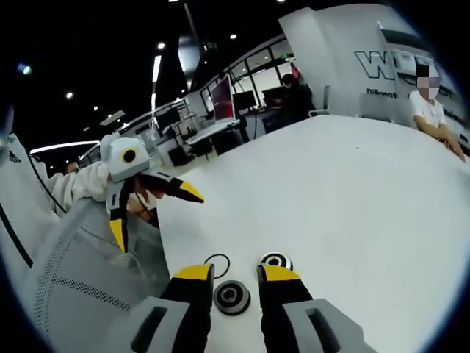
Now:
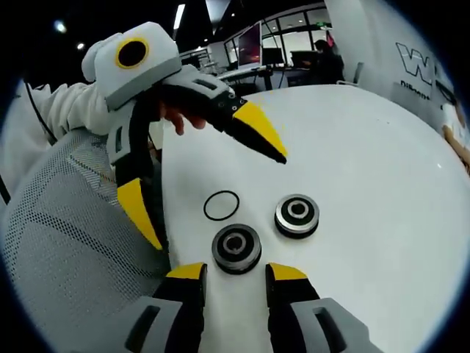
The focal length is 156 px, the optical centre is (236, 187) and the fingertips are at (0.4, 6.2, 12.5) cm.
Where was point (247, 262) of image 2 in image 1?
[239, 306]
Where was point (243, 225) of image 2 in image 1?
[234, 281]
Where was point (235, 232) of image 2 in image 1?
[228, 286]
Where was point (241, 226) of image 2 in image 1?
[233, 282]
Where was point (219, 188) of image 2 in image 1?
[213, 252]
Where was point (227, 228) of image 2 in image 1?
[222, 284]
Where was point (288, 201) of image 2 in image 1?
[266, 258]
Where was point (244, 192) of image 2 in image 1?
[232, 252]
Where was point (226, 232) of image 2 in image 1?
[222, 287]
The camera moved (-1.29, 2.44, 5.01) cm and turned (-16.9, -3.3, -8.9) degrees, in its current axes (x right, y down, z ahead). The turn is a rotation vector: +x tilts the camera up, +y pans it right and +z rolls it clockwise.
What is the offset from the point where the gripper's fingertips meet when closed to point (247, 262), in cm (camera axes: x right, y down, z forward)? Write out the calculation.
Same point in image 1: (239, 306)
Lens distortion: too large to triangulate
Estimated depth ~ 11.2 cm
Right of the camera ~ 0.8 cm
Down from the camera ~ 5.9 cm
Offset = (right, down, depth) - fingertips = (0.8, 5.9, 11.2) - (0.4, 6.2, 12.5) = (0.4, -0.3, -1.3) cm
Would the fingertips close on that exact spot? yes
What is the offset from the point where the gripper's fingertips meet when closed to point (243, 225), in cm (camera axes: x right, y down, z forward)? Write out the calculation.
Same point in image 1: (234, 281)
Lens distortion: too large to triangulate
Estimated depth ~ 13.7 cm
Right of the camera = (x - centre x) * depth / focal length = (243 - 236) * 13.7 / 156 = 0.6 cm
Down from the camera = (y - centre y) * depth / focal length = (225 - 187) * 13.7 / 156 = 3.3 cm
Offset = (right, down, depth) - fingertips = (0.6, 3.3, 13.7) - (0.4, 6.2, 12.5) = (0.2, -2.9, 1.2) cm
Would the fingertips close on that exact spot? no
